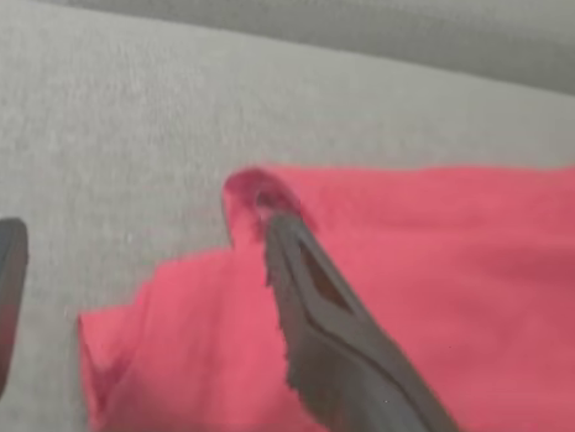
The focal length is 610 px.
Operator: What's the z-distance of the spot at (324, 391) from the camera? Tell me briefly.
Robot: The distance from the camera to the spot at (324, 391) is 8.6 centimeters.
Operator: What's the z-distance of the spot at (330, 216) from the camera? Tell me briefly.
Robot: The distance from the camera to the spot at (330, 216) is 18.6 centimeters.
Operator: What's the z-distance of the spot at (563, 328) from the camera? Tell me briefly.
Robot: The distance from the camera to the spot at (563, 328) is 17.8 centimeters.
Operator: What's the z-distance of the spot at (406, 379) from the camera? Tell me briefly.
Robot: The distance from the camera to the spot at (406, 379) is 7.8 centimeters.
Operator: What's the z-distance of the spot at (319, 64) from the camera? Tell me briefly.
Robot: The distance from the camera to the spot at (319, 64) is 29.4 centimeters.
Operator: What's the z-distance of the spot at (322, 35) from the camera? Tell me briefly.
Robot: The distance from the camera to the spot at (322, 35) is 46.7 centimeters.
